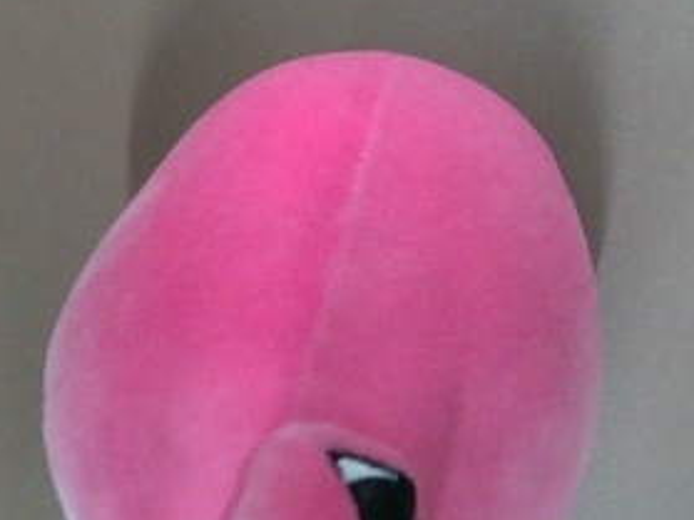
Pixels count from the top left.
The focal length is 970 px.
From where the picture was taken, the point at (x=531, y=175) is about 8.8 inches away.
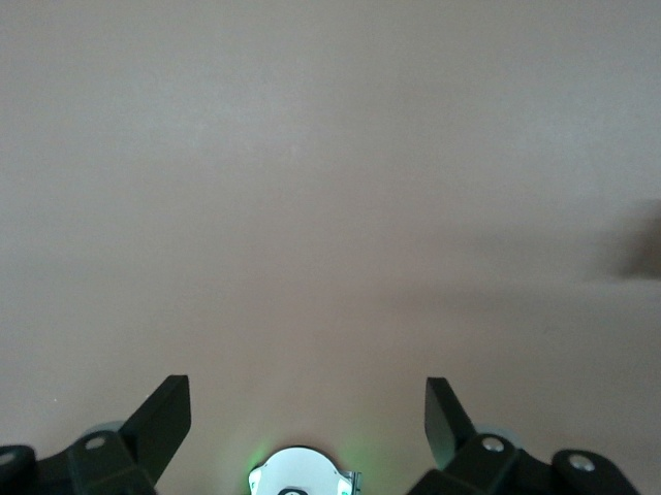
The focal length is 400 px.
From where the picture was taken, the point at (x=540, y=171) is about 22.0 inches away.
